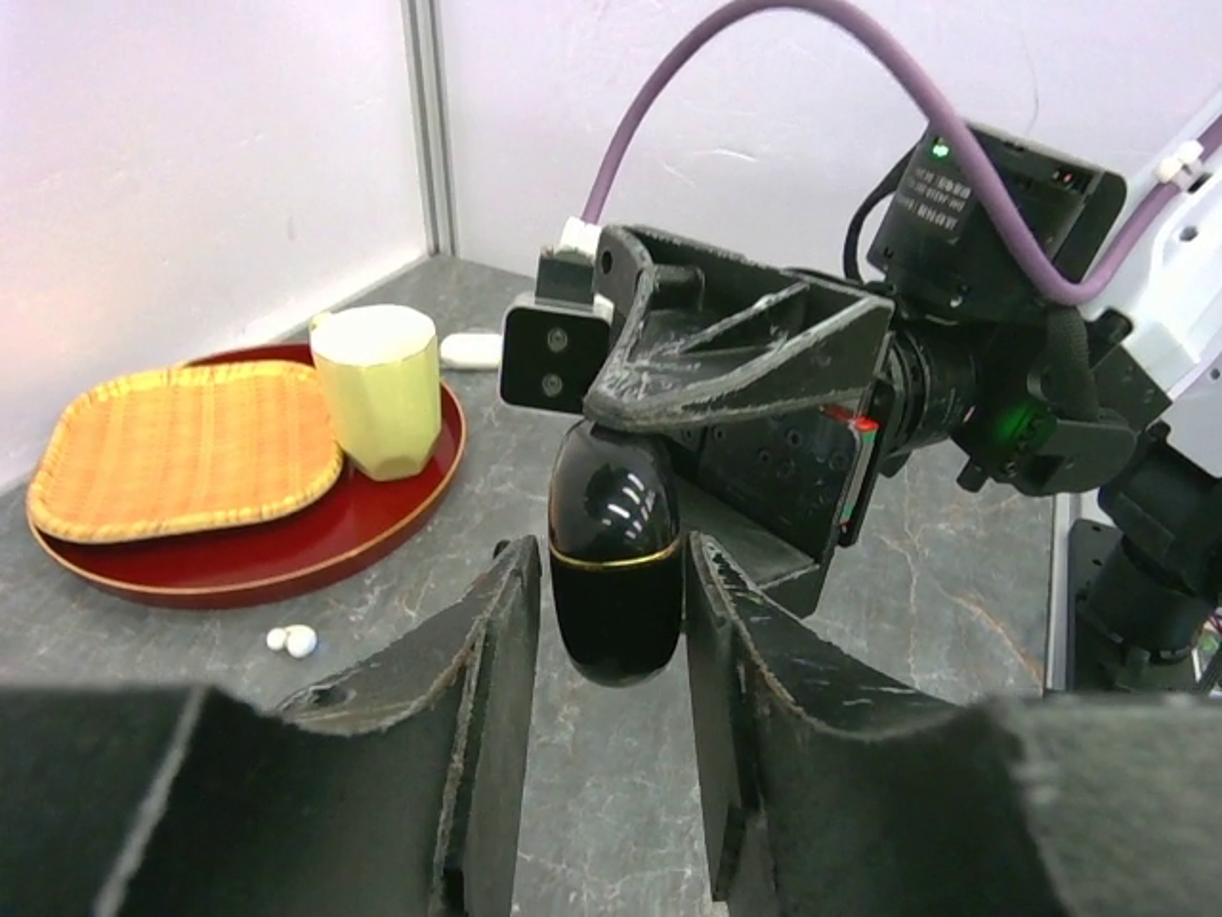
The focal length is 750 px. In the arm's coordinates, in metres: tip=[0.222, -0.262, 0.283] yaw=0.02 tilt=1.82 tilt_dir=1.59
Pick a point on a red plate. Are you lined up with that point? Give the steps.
Red plate: at (270, 562)
Going straight down, the gripper lands at: (613, 554)
Gap right in the image ≈ -0.227 m
Gap up in the image ≈ 0.248 m
Image right, in the arm's axes = (cos(yaw), sin(yaw)) = (cos(0.02), sin(0.02)) = (1.000, 0.020)
Image up, in the arm's axes = (-sin(yaw), cos(yaw)) = (-0.020, 1.000)
Move = gap right × image right + gap up × image up = -0.227 × (1.000, 0.020) + 0.248 × (-0.020, 1.000) = (-0.232, 0.243) m
Goal = tip + move = (0.222, -0.262) + (-0.232, 0.243) = (-0.010, -0.019) m
Distance to move = √((-0.232)² + 0.243²) = 0.336 m
Lined up (within 0.02 m)? 0.336 ≥ 0.02, so no
